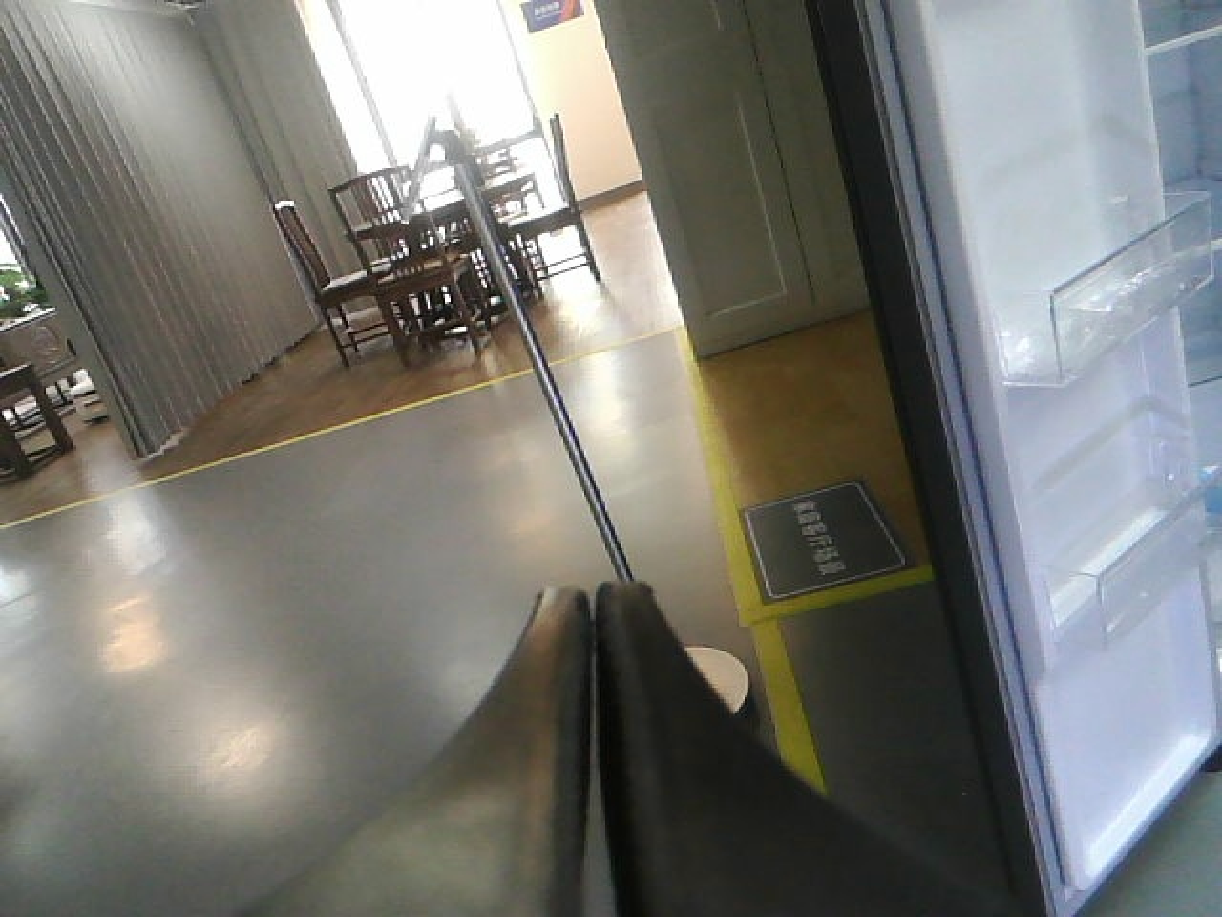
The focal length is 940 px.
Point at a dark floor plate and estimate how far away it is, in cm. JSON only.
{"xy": [823, 541], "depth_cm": 207.1}
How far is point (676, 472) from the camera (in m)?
2.690
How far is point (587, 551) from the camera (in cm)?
240.7
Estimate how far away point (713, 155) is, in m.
3.471
